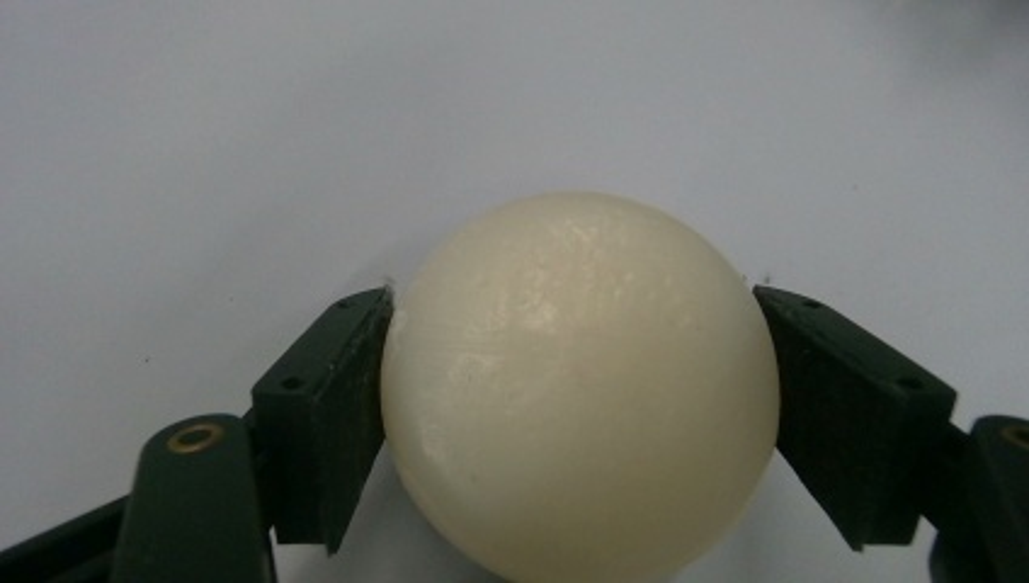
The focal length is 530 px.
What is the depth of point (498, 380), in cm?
7.5
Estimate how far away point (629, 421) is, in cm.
7.3
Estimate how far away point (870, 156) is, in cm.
14.1
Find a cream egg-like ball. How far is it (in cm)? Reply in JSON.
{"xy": [581, 377], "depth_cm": 7.4}
